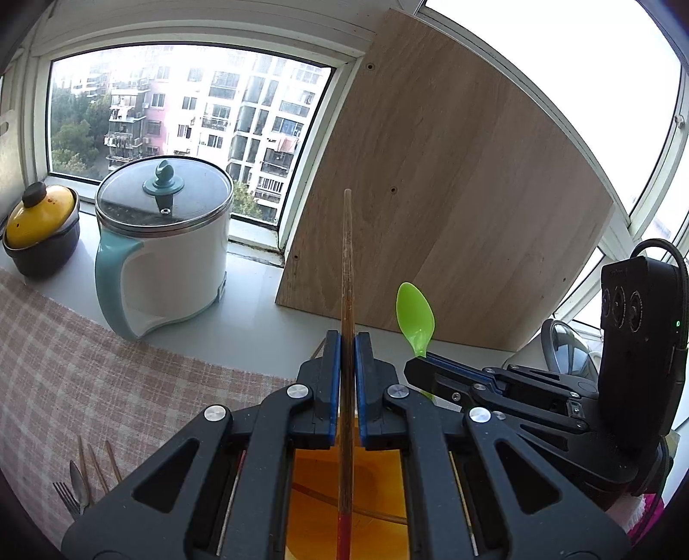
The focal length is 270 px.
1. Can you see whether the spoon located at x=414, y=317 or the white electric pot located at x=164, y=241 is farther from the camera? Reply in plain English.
That would be the white electric pot.
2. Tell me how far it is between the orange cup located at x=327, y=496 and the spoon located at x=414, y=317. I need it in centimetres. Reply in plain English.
About 21.6cm.
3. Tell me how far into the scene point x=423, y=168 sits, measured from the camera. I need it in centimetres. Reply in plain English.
Around 28.0cm.
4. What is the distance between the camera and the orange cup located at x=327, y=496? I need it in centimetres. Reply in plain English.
It's 20.1cm away.
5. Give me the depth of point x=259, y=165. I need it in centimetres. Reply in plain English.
Point x=259, y=165 sits about 38.4cm away.
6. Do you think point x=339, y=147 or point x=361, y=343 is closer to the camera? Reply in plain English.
Point x=361, y=343, I think.
